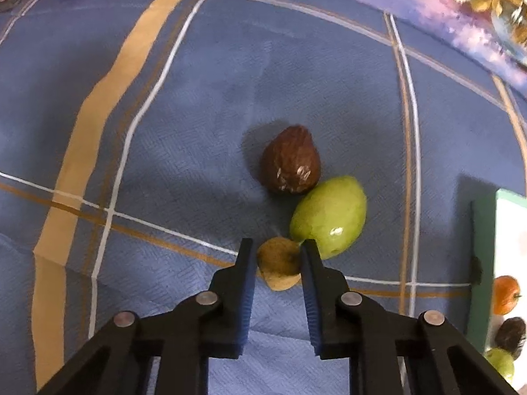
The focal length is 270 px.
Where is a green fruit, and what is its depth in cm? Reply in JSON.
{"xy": [329, 223], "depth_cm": 12.7}
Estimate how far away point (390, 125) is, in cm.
19.4
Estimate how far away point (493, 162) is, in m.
0.211
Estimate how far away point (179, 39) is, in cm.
18.3
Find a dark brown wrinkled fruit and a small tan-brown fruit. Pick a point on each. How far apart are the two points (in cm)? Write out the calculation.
Dark brown wrinkled fruit: at (292, 165), depth ≈ 14.0 cm
Small tan-brown fruit: at (278, 262), depth ≈ 12.7 cm
Gap across the image ≈ 4.7 cm
Depth gap = 14.0 − 12.7 = 1.3 cm
Total distance = √(gap across the image² + depth gap²) = √(4.7² + 1.3²) = 4.9 cm
